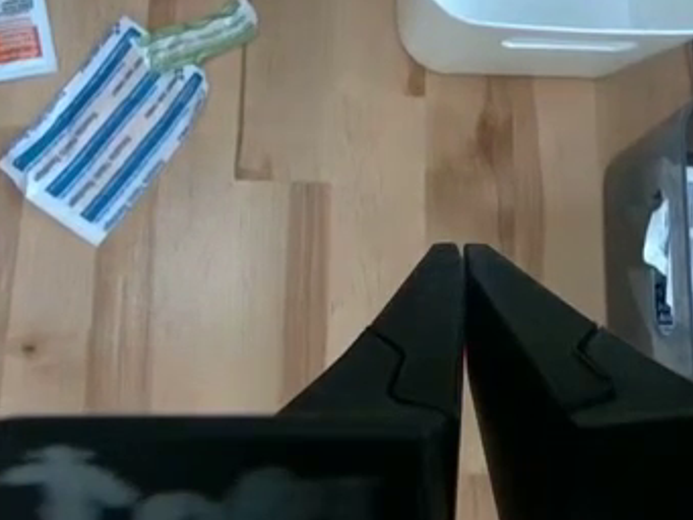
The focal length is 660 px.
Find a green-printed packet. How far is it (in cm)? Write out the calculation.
Pixel: (183, 45)
Endpoints: (147, 60), (254, 15)
Apparent size = √((254 - 147)² + (60 - 15)²) = 116 px
Physical size ≈ 5.3 cm
Distance = focal length × physical size / apparent size = 660 × 5.3 / 116 = 30.2 cm
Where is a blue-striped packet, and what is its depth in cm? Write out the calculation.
Pixel: (88, 157)
Endpoints: (44, 209), (157, 73)
Apparent size = √((157 - 44)² + (209 - 73)²) = 177 px
Physical size ≈ 7.6 cm
Distance = focal length × physical size / apparent size = 660 × 7.6 / 177 = 28.3 cm
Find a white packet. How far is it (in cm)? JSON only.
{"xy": [13, 41], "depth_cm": 29.2}
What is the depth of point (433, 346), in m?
0.070
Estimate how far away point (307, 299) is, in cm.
29.4
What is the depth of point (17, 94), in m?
0.288
